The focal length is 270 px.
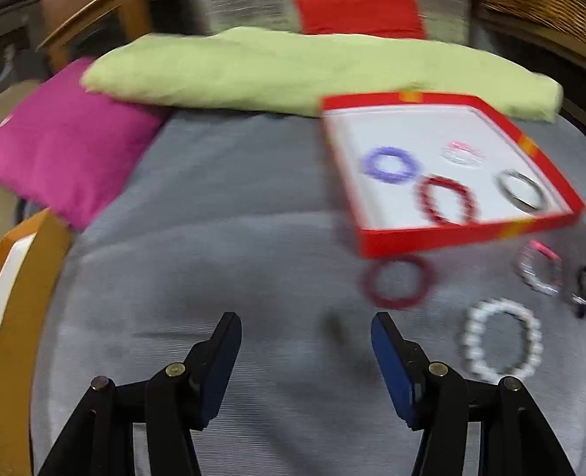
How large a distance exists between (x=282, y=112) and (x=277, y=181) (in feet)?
0.532

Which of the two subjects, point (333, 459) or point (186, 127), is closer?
point (333, 459)

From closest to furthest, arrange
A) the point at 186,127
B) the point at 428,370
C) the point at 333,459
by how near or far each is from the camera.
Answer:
1. the point at 428,370
2. the point at 333,459
3. the point at 186,127

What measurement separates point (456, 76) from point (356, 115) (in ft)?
0.725

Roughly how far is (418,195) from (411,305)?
109mm

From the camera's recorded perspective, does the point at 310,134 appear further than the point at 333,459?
Yes

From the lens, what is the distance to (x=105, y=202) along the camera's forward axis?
0.299m

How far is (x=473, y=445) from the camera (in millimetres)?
94

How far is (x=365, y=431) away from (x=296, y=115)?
389 mm

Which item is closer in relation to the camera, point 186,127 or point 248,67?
point 248,67

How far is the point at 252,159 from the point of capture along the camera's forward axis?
0.308 metres

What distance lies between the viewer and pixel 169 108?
15.81 inches

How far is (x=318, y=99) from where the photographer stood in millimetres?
343

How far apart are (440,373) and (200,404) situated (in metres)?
0.074

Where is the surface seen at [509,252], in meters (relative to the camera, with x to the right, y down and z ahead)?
(0.180, 0.011, 0.171)

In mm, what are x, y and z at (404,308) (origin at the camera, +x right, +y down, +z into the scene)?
(73, 46, 162)

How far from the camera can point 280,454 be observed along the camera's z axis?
0.374 feet

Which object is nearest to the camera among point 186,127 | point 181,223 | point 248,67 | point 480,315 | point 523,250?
point 480,315

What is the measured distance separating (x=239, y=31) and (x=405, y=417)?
29.12 inches

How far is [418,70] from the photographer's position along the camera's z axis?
338 millimetres

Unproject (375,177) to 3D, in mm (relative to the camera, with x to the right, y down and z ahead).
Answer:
(79, -59, 247)

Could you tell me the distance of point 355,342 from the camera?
0.154 metres

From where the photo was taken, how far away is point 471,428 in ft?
0.335
